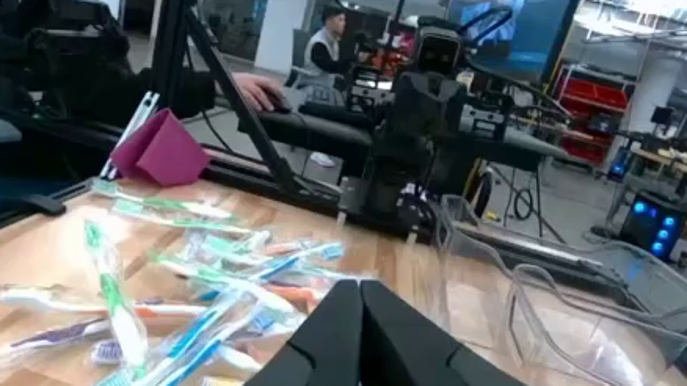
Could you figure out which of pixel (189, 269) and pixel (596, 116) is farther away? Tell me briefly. Pixel (596, 116) is further.
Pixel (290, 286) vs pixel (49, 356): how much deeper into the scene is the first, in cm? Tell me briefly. Pixel (290, 286) sits 16.3 cm further back.
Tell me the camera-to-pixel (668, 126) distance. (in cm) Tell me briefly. About 507.4 cm from the camera.
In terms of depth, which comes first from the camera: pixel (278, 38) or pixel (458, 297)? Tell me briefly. Pixel (458, 297), it seems.
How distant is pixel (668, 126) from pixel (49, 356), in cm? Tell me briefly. I'd say 582.4 cm.
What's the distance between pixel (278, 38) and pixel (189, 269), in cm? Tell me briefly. I'd say 469.6 cm.
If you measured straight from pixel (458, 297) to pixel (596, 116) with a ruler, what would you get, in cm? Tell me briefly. Roughly 523.3 cm.
